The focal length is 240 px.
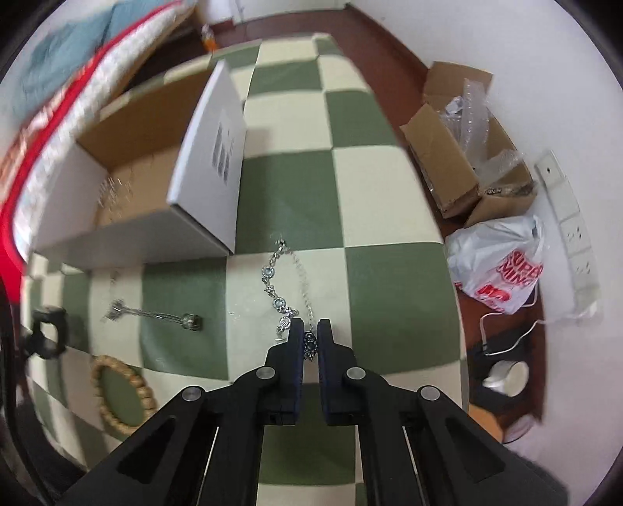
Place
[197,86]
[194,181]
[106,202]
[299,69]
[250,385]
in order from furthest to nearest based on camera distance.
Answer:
1. [299,69]
2. [106,202]
3. [197,86]
4. [194,181]
5. [250,385]

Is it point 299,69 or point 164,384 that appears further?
point 299,69

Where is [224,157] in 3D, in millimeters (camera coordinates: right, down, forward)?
(-52, -67, 132)

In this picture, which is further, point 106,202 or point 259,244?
point 106,202

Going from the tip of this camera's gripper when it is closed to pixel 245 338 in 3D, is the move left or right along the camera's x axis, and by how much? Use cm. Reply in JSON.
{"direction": "left", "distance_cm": 4.1}

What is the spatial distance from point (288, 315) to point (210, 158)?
101 mm

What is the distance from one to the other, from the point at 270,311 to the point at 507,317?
733mm

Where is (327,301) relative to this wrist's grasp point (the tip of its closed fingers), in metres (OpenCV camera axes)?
(0.010, -0.015, 0.013)

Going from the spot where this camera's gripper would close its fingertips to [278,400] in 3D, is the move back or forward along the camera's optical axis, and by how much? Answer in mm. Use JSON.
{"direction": "back", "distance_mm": 64}

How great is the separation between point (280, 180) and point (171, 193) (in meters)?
0.095

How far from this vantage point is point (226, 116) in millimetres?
128

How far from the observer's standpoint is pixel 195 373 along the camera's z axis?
136 millimetres

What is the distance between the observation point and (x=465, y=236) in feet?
1.647

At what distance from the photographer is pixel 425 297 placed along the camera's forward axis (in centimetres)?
13.9

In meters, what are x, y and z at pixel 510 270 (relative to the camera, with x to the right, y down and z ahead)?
(0.438, 0.012, 0.389)

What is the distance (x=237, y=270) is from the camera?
151 millimetres

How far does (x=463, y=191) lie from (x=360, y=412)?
1.876 ft

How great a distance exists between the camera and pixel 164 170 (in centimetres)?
17.8

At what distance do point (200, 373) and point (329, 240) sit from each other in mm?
123

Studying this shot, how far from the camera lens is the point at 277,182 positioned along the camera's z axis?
165mm

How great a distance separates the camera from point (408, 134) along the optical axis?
587 millimetres

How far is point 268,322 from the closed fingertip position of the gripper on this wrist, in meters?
0.029

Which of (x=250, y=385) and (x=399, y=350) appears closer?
(x=250, y=385)

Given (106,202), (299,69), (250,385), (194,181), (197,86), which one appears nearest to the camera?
(250,385)

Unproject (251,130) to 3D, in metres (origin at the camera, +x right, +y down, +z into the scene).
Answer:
(-0.050, -0.116, 0.181)

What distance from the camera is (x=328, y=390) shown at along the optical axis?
2.74 inches

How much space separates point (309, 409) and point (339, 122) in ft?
0.705
